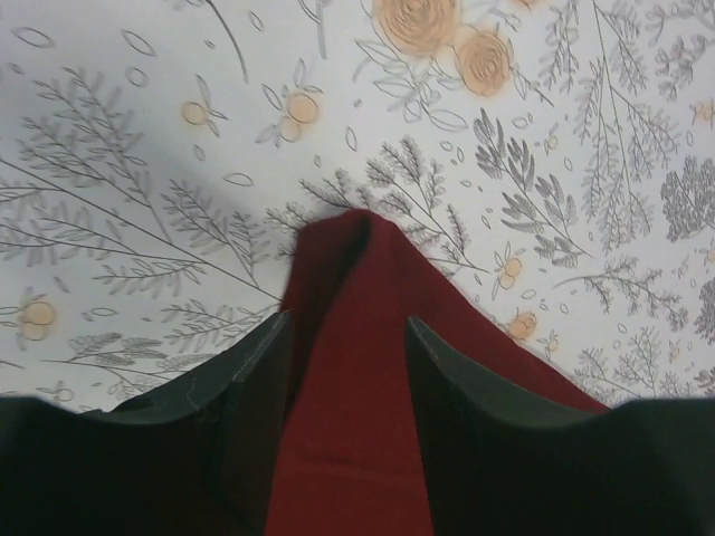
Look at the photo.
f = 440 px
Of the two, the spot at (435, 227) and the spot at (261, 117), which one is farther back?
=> The spot at (435, 227)
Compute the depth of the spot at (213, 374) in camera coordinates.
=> 9.2 centimeters
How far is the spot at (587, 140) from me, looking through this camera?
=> 22.9 centimeters
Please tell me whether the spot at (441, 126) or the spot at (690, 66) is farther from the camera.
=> The spot at (690, 66)
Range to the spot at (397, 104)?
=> 19.0 centimeters
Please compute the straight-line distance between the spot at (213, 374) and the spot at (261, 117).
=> 11.7 centimeters
